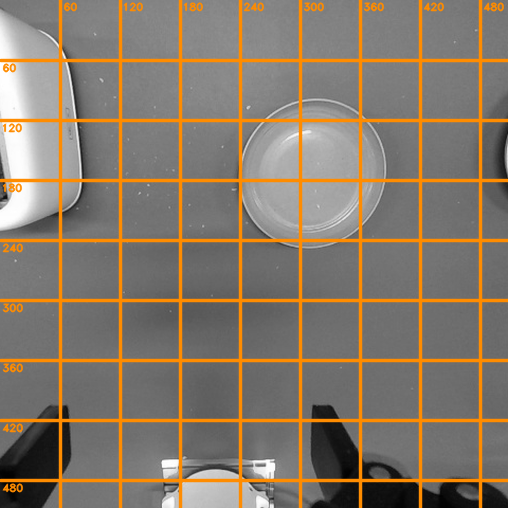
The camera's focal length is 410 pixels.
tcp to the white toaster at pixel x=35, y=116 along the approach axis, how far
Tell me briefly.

10.8 inches from the fingertips.

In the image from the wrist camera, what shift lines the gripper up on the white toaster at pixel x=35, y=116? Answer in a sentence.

That's 7.0 inches to the left and 7.3 inches up.

